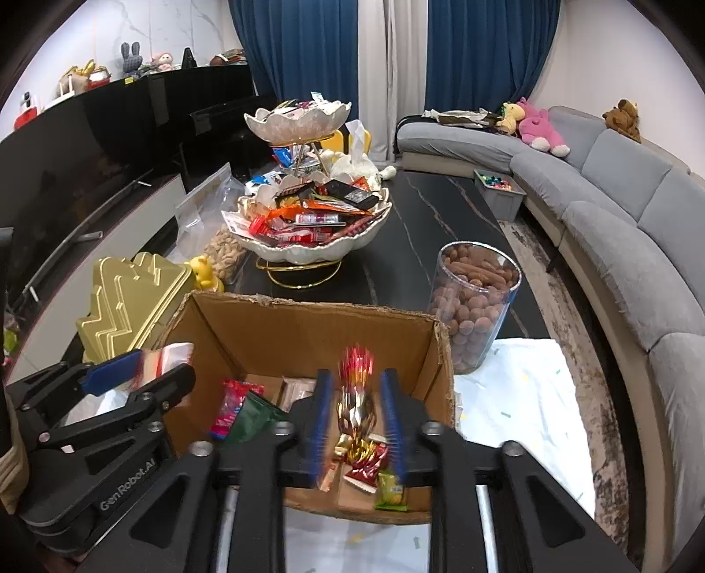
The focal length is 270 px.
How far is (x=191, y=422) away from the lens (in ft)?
0.727

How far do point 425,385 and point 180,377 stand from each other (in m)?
0.191

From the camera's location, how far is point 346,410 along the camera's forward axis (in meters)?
0.105

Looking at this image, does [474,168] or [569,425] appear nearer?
[569,425]

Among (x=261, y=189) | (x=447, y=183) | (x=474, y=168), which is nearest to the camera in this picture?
(x=261, y=189)

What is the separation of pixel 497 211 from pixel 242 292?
4.828 feet

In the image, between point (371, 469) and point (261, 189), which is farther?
point (261, 189)

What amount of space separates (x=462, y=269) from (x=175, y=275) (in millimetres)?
375

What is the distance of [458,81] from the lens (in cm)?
163.4

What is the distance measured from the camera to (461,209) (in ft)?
2.159

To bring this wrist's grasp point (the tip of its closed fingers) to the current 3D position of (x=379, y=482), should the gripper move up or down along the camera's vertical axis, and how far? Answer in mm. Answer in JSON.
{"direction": "down", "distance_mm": 141}

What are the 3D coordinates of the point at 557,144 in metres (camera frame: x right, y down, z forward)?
(1.457, -1.153, 1.306)

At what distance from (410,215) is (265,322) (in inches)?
19.55

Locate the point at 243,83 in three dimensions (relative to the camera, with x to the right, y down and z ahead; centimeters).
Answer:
(-102.9, -199.1, 169.4)

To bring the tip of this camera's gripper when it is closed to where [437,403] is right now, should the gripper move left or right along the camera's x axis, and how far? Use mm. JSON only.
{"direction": "right", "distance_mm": 57}

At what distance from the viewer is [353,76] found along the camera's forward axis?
5.501 feet

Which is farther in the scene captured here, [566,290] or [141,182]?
[141,182]

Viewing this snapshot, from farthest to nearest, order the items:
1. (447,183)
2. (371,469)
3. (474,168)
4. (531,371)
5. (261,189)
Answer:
(474,168)
(447,183)
(261,189)
(531,371)
(371,469)

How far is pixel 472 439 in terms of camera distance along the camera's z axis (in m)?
0.265

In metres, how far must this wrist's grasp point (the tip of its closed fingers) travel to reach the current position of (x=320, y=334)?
0.113

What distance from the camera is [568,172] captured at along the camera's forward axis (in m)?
1.106

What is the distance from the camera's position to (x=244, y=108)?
4.867 feet

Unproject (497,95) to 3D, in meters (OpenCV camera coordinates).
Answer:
(1.241, -1.826, 1.623)

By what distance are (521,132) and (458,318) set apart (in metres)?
2.233

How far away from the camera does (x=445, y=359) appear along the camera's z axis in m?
0.181

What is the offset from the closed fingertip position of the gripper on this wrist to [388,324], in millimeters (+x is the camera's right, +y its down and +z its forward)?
(24, -20, 84)

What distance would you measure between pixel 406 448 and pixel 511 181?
1.784 m
